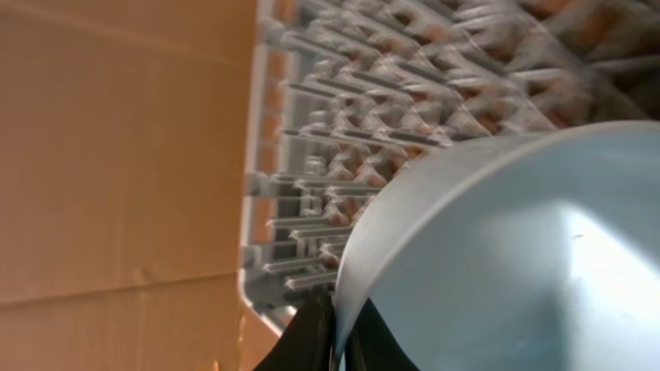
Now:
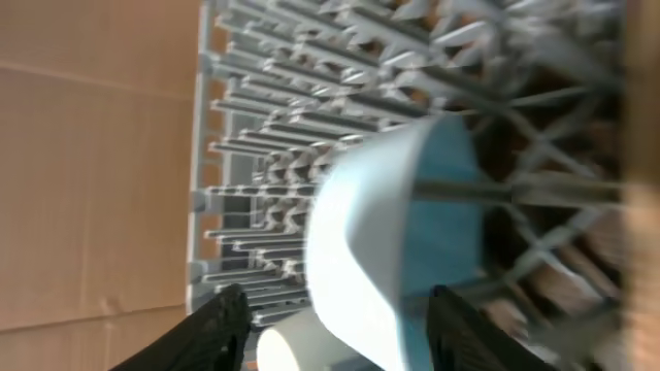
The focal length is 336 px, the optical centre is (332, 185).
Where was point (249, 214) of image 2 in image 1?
[300, 199]
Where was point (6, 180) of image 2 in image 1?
[39, 145]
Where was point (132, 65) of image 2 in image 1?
[169, 20]
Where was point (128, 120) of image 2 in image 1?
[164, 83]
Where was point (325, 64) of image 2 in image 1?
[428, 60]
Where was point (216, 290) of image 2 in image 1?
[268, 274]
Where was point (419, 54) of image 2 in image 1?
[572, 78]
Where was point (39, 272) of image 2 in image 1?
[74, 242]
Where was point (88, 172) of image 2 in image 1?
[122, 139]
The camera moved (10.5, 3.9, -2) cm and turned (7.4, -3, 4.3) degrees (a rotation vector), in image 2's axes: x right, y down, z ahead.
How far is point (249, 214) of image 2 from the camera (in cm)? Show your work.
Same point in image 1: (300, 199)
Lens distortion: small
Without the rotation = (300, 199) rotated by (-7.4, 3, -4.3) degrees = (320, 245)
Shift in x = 320 - 249 = 71 px
Pixels from centre = 320 - 332 = -12 px
Depth = (focal length × move right - pixels from centre × move ahead) / shift = (336 × 10.5 - (-12) × (-2)) / 71 = (3528 - 24) / 71 = 3504 / 71 = 49.4 cm
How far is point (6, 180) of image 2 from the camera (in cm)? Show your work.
Same point in image 1: (39, 145)
Lens distortion: small
Without the rotation = (39, 145) rotated by (-7.4, 3, -4.3) degrees = (69, 210)
Shift in x = 69 - 6 = 63 px
Pixels from centre = 69 - 332 = -263 px
Depth = (focal length × move right - pixels from centre × move ahead) / shift = (336 × 10.5 - (-263) × (-2)) / 63 = (3528 - 526) / 63 = 3002 / 63 = 47.7 cm
